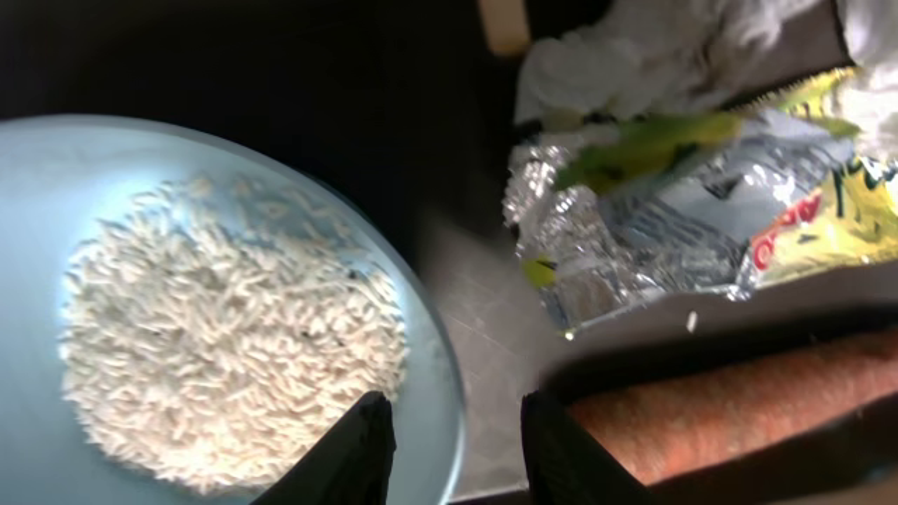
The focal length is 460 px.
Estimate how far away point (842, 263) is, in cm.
12.8
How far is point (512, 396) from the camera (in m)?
0.15
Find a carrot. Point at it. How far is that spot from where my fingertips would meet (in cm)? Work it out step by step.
Where the fingertips would meet: pixel (447, 415), depth ≈ 9.5 cm
Carrot: pixel (675, 425), depth ≈ 12.7 cm
Forward = object depth − fingertip depth = 12.7 − 9.5 = 3.2 cm
Right of the fingertips ≈ 6.4 cm
Down from the fingertips ≈ 1.5 cm
Distance = √(forward² + right² + down²) = √(3.2² + 6.4² + 1.5²) = 7.3 cm
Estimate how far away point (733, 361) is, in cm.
14.9
